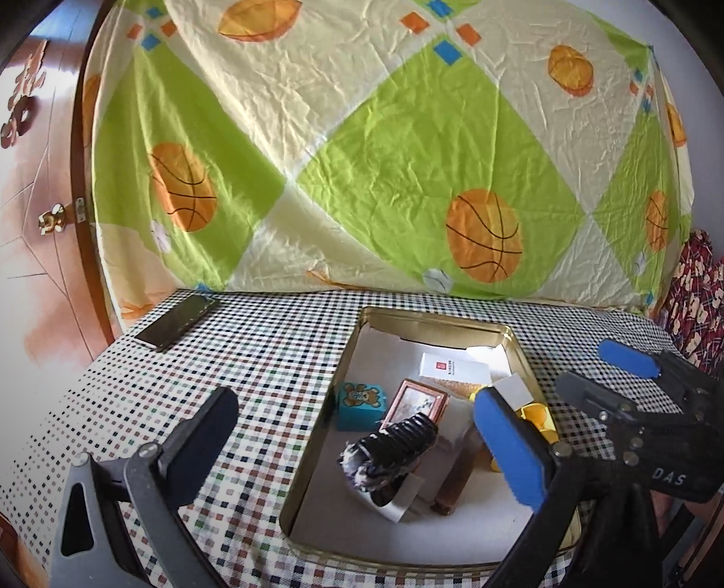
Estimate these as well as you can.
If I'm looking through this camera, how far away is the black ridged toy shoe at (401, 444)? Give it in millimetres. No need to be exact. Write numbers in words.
one hundred forty-eight millimetres

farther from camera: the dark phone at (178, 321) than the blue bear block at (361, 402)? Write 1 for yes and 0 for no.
1

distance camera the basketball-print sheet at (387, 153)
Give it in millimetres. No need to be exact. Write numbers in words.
three hundred eighty-two millimetres

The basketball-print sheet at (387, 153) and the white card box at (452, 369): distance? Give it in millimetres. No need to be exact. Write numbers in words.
three hundred eight millimetres

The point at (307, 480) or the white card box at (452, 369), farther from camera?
the white card box at (452, 369)

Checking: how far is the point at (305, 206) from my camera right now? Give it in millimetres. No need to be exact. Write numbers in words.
four hundred thirty-three millimetres

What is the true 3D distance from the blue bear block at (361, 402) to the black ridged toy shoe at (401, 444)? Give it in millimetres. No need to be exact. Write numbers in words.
eighty-one millimetres

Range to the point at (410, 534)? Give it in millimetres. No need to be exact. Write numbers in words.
one hundred forty-one millimetres

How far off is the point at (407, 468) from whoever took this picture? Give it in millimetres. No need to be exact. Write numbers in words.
one hundred fifty millimetres

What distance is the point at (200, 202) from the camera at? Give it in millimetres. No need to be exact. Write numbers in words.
four hundred millimetres

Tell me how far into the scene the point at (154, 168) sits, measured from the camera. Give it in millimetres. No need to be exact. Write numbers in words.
three hundred fifty-three millimetres

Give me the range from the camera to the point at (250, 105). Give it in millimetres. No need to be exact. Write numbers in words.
three hundred thirty-nine millimetres

